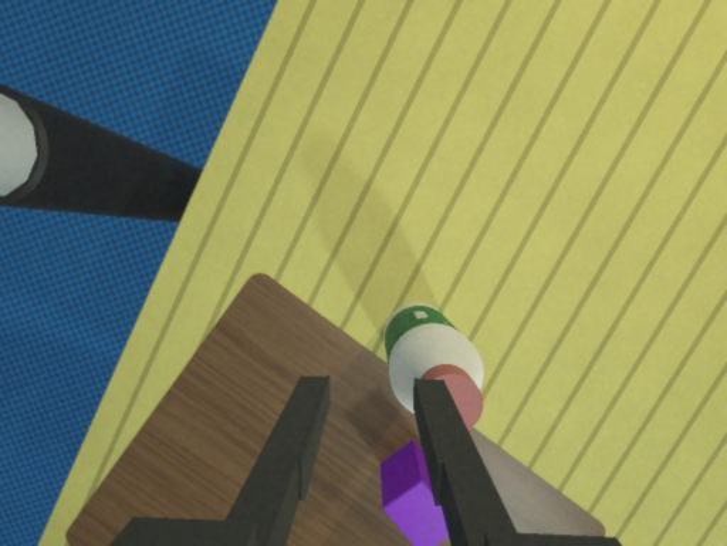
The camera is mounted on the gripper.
Which has the lower depth value, the block at (411, 496) or the bottle at (432, 359)? bottle
Could you estimate how far the spot at (486, 341) is from the camera? I need it in cm. Just the number. 27.4
How much extra distance from the camera does the spot at (121, 87) have compared with the spot at (351, 415)? I need it in cm. Just the number. 79.1
Compute the norm of the vector from the block at (411, 496) to the spot at (714, 518). I need it in cm. Just the number. 27.8
Quick sanity check: the spot at (714, 518) more than 60 cm out from the camera? True or false? false
Looking at this photo, what's the depth of the spot at (276, 329)? I need it in cm. Just the number. 27.5
Can you tell how far the spot at (327, 189) is from the camera? I need it in cm. Just the number. 26.4
